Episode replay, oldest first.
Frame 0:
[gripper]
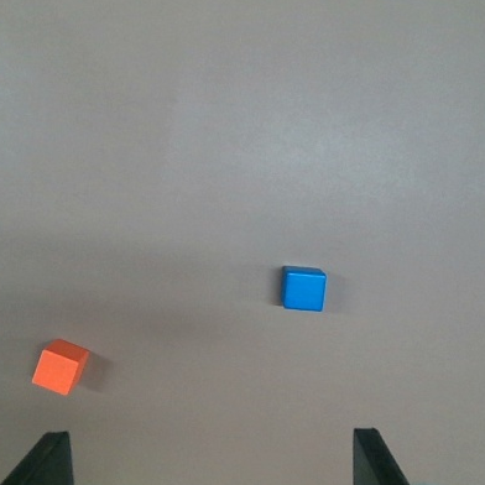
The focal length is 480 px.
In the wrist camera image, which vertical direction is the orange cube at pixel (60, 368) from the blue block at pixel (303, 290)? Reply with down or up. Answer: Down
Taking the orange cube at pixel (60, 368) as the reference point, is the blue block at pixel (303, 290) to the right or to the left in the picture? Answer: Right
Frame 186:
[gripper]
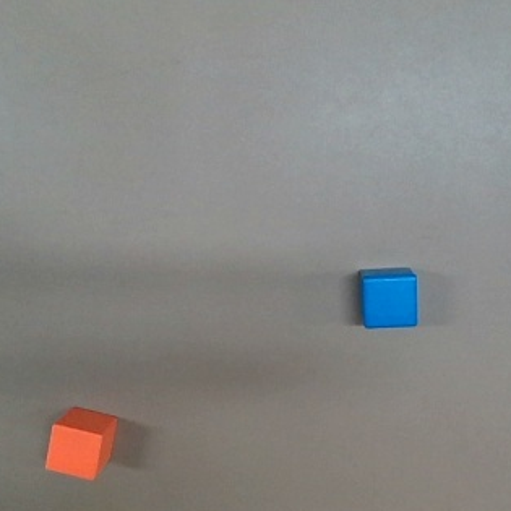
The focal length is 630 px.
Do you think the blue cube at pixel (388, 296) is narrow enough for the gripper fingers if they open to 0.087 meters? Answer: Yes
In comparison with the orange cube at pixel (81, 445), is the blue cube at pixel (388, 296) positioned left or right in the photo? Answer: Right
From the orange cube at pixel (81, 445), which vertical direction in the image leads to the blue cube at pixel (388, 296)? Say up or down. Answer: Up
